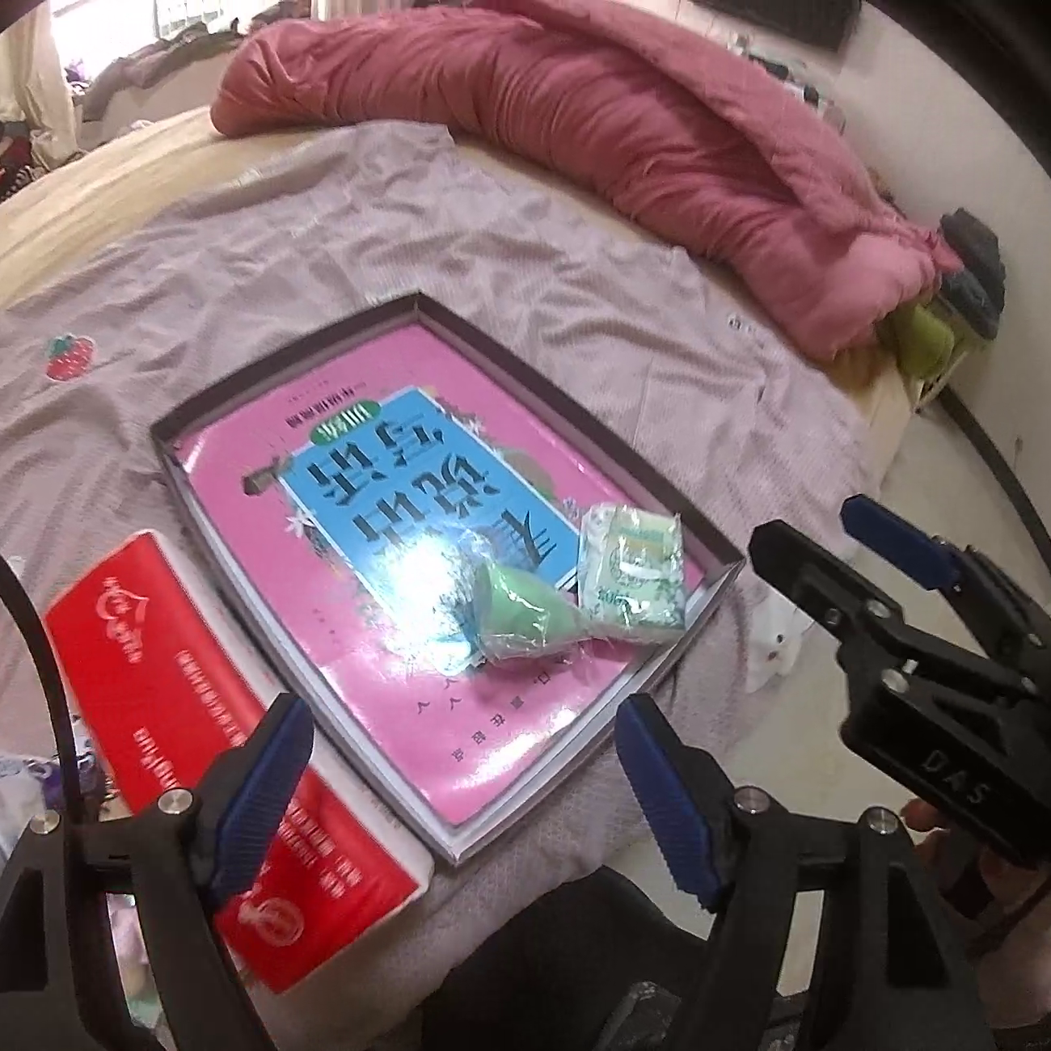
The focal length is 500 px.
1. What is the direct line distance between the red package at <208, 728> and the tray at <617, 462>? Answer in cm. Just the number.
26.4
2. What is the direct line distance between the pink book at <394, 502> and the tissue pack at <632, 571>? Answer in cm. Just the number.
13.8
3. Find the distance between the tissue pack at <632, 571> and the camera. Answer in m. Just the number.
0.251
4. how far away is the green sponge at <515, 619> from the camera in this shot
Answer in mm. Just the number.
215
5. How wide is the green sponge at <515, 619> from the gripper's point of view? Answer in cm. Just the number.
4.5
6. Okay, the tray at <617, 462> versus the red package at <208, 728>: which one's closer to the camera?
red package
